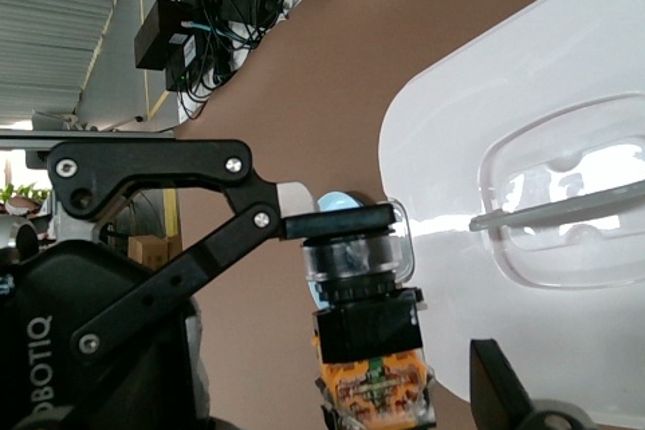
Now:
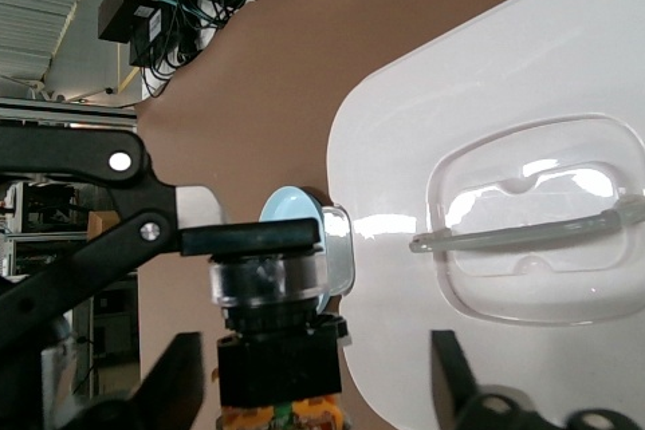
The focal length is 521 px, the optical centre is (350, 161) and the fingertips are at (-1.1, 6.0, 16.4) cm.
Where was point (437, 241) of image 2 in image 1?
[494, 219]
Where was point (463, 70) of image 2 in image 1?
[503, 64]
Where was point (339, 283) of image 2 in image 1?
[401, 269]
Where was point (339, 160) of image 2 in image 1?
[392, 157]
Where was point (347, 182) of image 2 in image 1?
[401, 177]
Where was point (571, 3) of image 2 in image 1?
out of view
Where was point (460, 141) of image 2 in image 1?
[506, 129]
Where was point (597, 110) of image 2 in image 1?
[632, 89]
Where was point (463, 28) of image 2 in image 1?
[499, 27]
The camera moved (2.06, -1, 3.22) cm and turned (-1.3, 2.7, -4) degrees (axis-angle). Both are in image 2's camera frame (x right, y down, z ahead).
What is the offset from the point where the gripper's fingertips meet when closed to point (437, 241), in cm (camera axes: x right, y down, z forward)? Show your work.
In image 1: (494, 219)
Lens distortion: small
Without the rotation = (494, 219) rotated by (1.3, -2.7, 4) degrees = (464, 215)
Disparity in x = 464 - 437 = 27 px
Pixels from centre = 464 - 350 = 114 px
Depth = (focal length * move right - pixels from centre * move ahead) / disparity = (521 * 2.06 - 114 * 3.22) / 27 = (1073.26 - 367.08) / 27 = 706.18 / 27 = 26.2 cm
Right of the camera = (x - centre x) * depth / focal length = (437 - 350) * 26.2 / 521 = 4.4 cm
Down from the camera = (y - centre y) * depth / focal length = (241 - 161) * 26.2 / 521 = 4.0 cm
From the fingertips = (right, down, depth) - fingertips = (4.4, 4.0, 26.2) - (-1.1, 6.0, 16.4) = (5.5, -2.0, 9.8) cm
Would closing now pinch that exact spot? no
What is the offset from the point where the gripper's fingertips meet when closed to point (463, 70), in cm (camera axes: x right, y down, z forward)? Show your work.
In image 1: (503, 64)
Lens distortion: small
Without the rotation = (503, 64) rotated by (1.3, -2.7, 4) degrees = (484, 63)
Disparity in x = 484 - 463 = 21 px
Pixels from centre = 484 - 350 = 134 px
Depth = (focal length * move right - pixels from centre * move ahead) / disparity = (521 * 2.06 - 134 * 3.22) / 21 = (1073.26 - 431.48) / 21 = 641.78 / 21 = 30.6 cm
Right of the camera = (x - centre x) * depth / focal length = (463 - 350) * 30.6 / 521 = 6.6 cm
Down from the camera = (y - centre y) * depth / focal length = (70 - 161) * 30.6 / 521 = -5.3 cm
From the fingertips = (right, down, depth) - fingertips = (6.6, -5.3, 30.6) - (-1.1, 6.0, 16.4) = (7.7, -11.3, 14.2) cm
Would closing now pinch that exact spot? no
